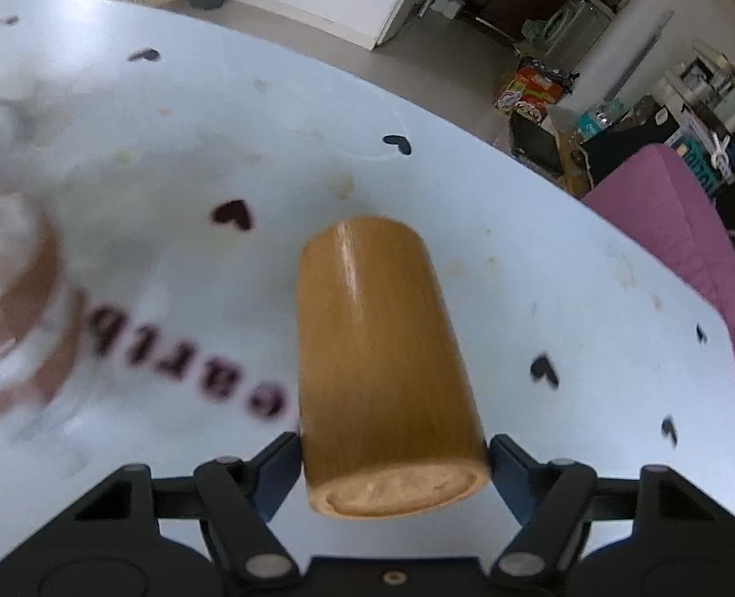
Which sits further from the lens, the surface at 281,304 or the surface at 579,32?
The surface at 579,32.
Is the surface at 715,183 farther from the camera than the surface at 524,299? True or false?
True.
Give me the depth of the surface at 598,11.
215.8 cm.
